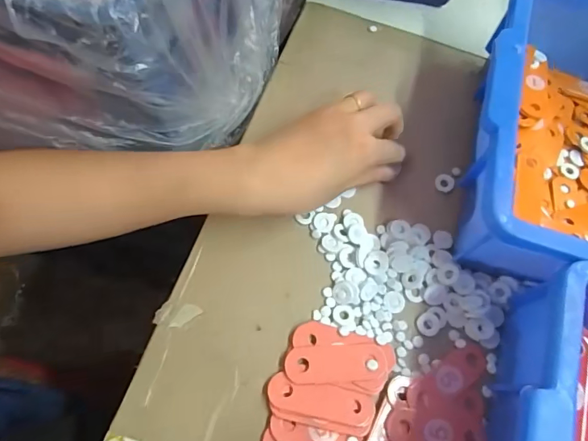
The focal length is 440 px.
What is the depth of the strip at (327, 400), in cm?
28.7
